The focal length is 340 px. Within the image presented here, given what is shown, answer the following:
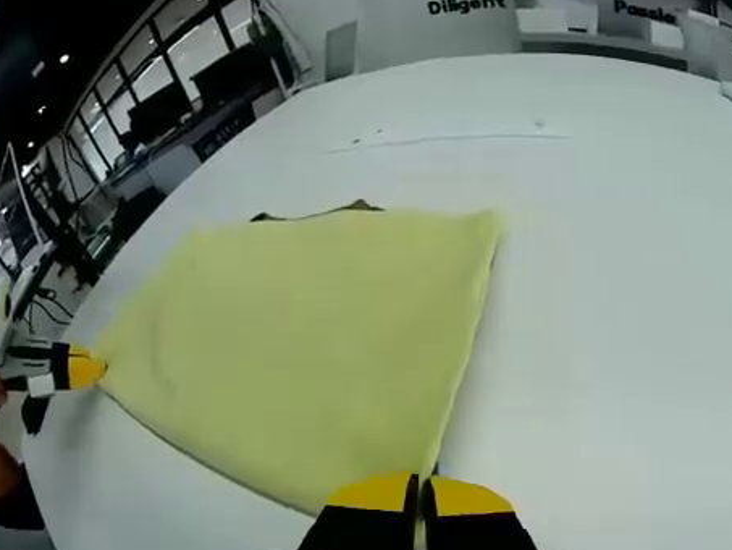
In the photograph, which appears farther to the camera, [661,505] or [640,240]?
[640,240]

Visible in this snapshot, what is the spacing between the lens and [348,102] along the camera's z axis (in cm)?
60.0

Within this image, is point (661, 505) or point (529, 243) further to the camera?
point (529, 243)

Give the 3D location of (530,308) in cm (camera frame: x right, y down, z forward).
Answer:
(8.8, 1.7, 16.7)

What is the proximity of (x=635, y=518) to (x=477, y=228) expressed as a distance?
7.23 inches

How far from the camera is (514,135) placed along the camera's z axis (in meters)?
0.32

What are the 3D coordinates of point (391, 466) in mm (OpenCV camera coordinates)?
(9, 75, 119)

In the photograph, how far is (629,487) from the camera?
87 mm

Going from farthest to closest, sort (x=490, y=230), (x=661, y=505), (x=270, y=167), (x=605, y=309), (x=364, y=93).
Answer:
(x=364, y=93)
(x=270, y=167)
(x=490, y=230)
(x=605, y=309)
(x=661, y=505)

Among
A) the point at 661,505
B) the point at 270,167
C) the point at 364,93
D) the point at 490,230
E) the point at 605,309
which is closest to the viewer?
the point at 661,505

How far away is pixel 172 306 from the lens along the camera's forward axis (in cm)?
25.9

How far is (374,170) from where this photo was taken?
33.6 cm

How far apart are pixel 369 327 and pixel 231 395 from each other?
0.285 ft

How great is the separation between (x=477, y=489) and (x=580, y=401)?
0.07m

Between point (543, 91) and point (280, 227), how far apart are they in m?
0.43

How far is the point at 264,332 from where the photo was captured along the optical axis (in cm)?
19.8

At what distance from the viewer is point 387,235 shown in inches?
8.89

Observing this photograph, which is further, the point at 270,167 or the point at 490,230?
the point at 270,167

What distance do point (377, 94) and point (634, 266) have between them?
0.56 meters

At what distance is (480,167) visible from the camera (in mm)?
285

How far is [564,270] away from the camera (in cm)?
17.7

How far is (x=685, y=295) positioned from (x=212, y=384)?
28.9cm

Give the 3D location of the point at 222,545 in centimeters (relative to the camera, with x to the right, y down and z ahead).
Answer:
(-8.0, 13.3, 12.2)
